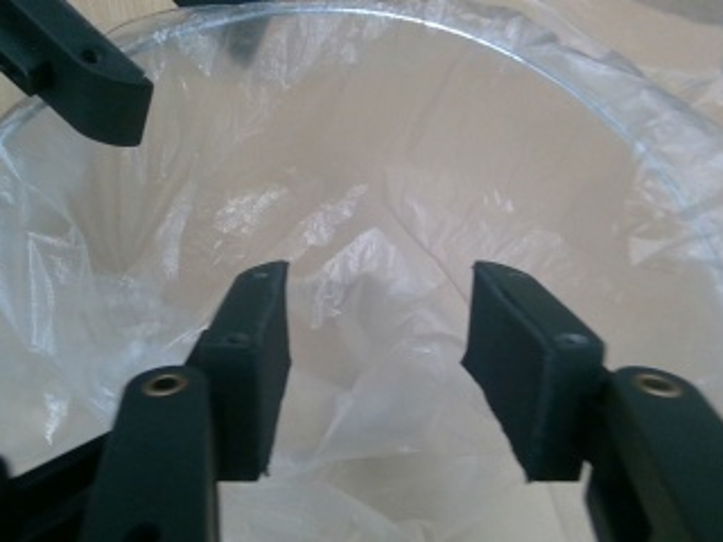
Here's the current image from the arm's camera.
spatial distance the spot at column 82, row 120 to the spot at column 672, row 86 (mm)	310
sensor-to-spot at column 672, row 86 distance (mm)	287
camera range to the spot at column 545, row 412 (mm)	69
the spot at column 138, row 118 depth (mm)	105
